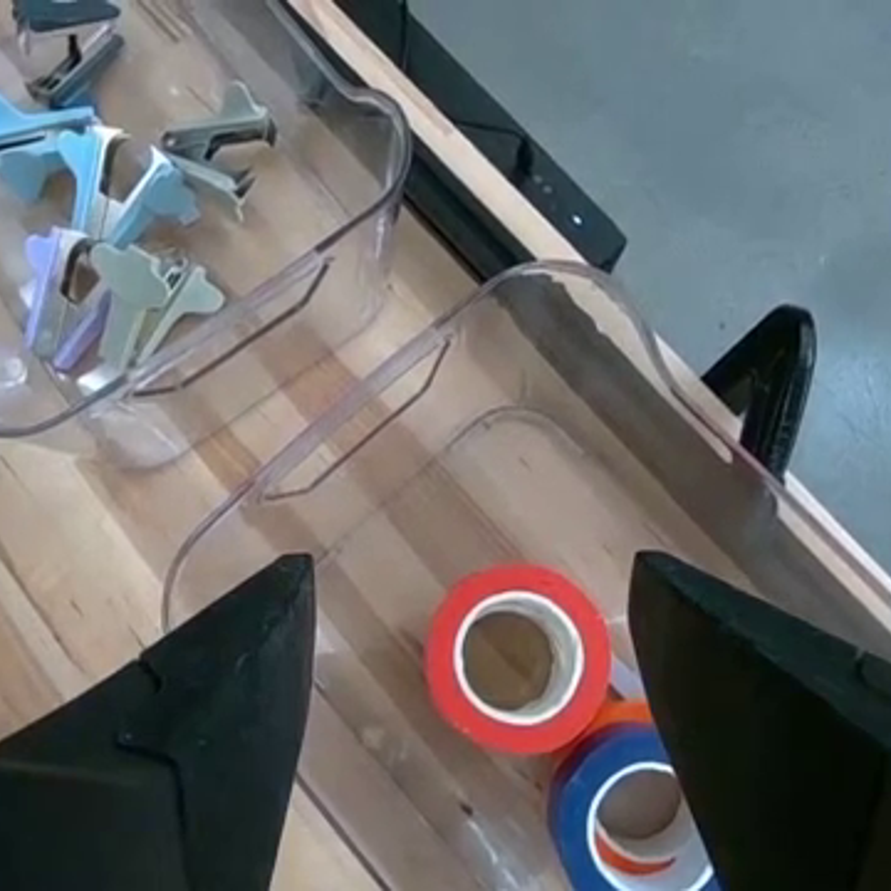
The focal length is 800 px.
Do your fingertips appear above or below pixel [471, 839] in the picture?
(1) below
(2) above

2

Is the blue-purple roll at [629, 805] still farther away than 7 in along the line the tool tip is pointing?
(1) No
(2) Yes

1

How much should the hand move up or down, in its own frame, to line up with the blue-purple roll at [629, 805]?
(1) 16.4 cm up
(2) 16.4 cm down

2

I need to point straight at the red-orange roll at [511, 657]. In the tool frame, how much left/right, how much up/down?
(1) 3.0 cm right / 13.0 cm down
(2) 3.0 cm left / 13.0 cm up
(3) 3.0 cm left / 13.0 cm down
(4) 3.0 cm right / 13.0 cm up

1

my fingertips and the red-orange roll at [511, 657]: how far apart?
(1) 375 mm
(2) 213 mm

2

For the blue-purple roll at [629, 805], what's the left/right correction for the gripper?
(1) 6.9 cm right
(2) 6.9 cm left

1

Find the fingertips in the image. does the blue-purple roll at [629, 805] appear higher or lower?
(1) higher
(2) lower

2

